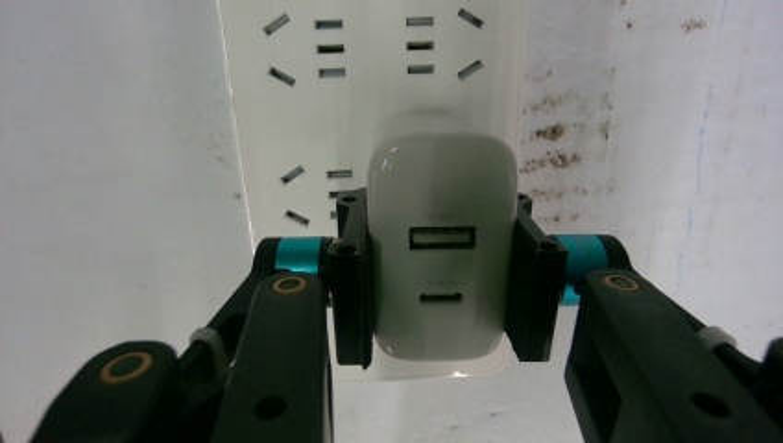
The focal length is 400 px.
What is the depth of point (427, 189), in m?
0.087
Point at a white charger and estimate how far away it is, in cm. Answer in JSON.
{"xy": [442, 179], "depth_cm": 8.7}
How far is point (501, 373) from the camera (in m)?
0.181
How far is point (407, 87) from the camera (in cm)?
11.7
